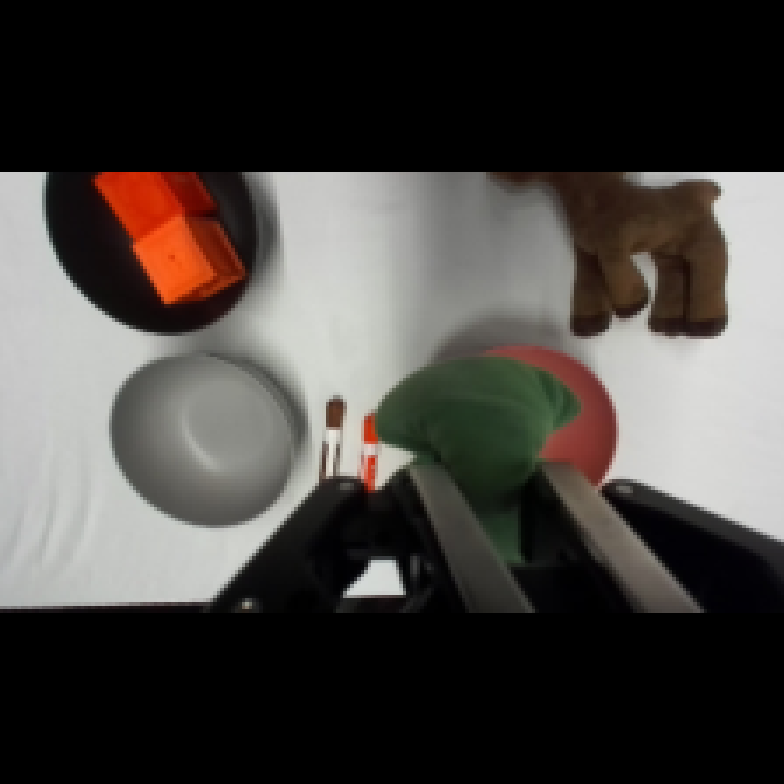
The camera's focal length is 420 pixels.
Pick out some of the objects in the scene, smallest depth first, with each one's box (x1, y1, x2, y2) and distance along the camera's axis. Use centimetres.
- brown stuffed animal: [490, 172, 728, 340]; 32.4 cm
- orange block: [94, 172, 217, 242]; 33.9 cm
- orange block: [133, 217, 245, 304]; 34.7 cm
- black bowl: [46, 172, 259, 336]; 36.2 cm
- red bowl: [490, 346, 620, 486]; 39.4 cm
- brown marker: [318, 399, 346, 483]; 42.8 cm
- red marker: [360, 416, 382, 494]; 43.9 cm
- gray bowl: [112, 357, 298, 528]; 45.7 cm

